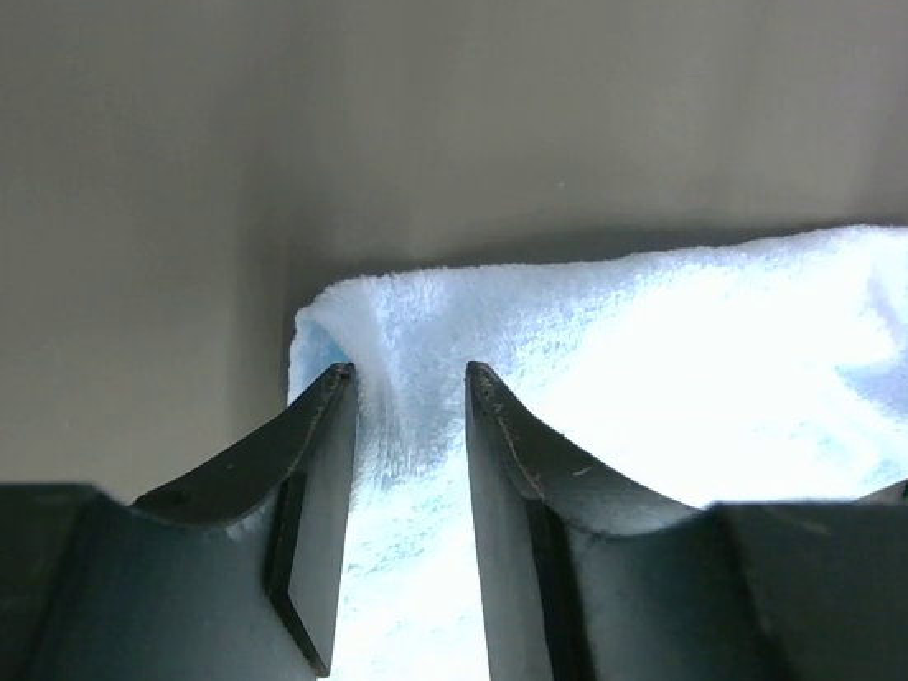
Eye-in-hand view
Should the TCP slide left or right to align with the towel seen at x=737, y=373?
right

